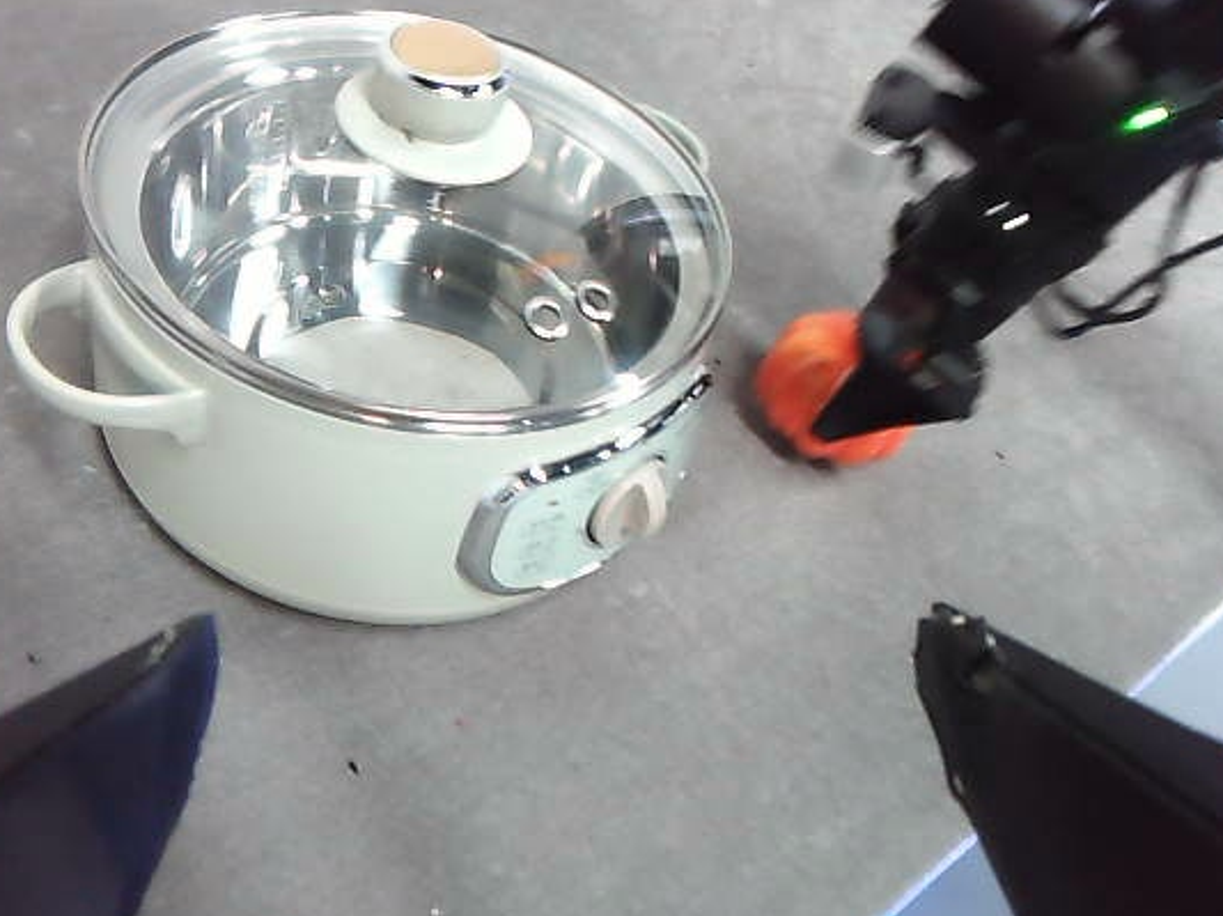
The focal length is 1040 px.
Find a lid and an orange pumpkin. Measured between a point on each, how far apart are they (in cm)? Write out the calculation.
Lid: at (363, 276), depth ≈ 50.9 cm
Orange pumpkin: at (813, 356), depth ≈ 50.5 cm
Gap in the image plane ≈ 22.2 cm
Depth gap = 50.9 − 50.5 = 0.4 cm
Total distance = √(gap in the image plane² + depth gap²) = √(22.2² + 0.4²) = 22.2 cm
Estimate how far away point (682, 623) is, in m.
0.460
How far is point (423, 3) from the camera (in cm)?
78.1
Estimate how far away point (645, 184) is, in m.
0.461
